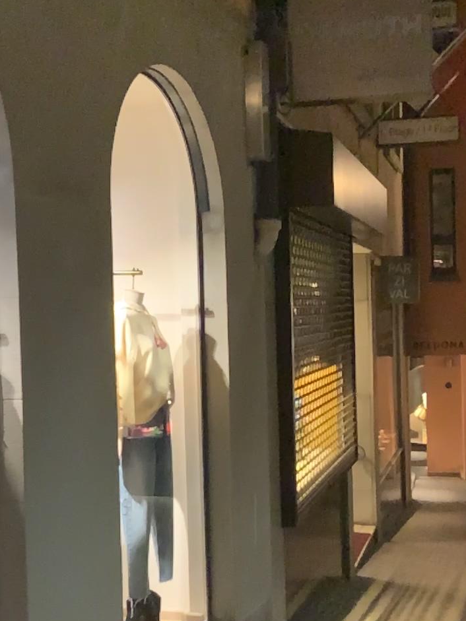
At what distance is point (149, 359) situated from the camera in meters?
4.85

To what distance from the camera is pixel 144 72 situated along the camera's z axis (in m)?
4.37

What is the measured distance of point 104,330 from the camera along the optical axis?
3710 millimetres

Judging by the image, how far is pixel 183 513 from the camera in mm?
4986

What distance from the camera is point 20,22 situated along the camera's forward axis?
11.2 ft

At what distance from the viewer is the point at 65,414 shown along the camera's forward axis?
3520mm

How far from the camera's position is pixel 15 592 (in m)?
3.40

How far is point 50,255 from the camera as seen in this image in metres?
3.50
